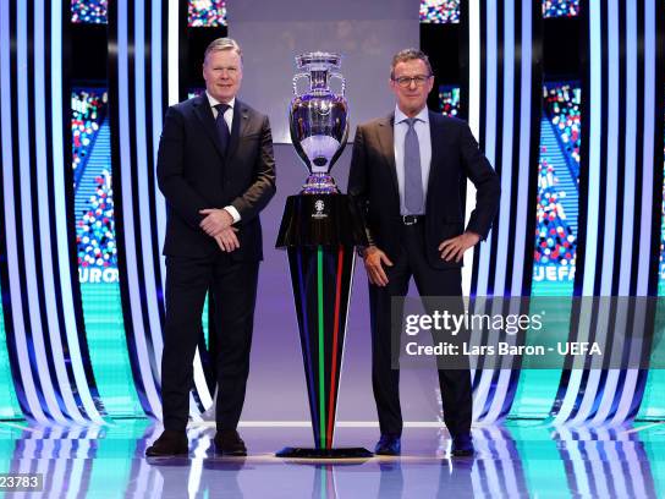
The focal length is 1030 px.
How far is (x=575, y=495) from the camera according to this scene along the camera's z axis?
2.76 metres

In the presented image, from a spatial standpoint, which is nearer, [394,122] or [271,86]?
[394,122]

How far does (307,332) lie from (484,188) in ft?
2.67

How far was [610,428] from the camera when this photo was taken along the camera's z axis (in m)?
4.39

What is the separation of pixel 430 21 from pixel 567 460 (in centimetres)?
237

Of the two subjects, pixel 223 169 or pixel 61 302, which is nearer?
pixel 223 169

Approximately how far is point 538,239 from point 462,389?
6.79ft

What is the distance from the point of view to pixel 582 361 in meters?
4.76

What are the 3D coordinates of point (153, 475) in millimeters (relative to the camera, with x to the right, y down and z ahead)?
(-529, 667, 3050)

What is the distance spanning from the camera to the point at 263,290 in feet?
15.9

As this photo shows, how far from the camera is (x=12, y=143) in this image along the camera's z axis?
4719 mm

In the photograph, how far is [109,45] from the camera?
187 inches

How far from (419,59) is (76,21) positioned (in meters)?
2.31

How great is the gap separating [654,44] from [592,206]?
77 centimetres

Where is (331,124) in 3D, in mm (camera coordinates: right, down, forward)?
(-2, -422, 3481)

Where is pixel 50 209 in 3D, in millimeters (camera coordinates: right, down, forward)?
(-1297, -183, 4747)

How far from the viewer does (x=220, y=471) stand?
3148 millimetres

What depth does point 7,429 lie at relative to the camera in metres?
4.33

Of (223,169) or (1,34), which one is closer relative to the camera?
(223,169)

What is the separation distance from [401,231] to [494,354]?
143 cm

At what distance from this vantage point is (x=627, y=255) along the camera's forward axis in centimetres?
465
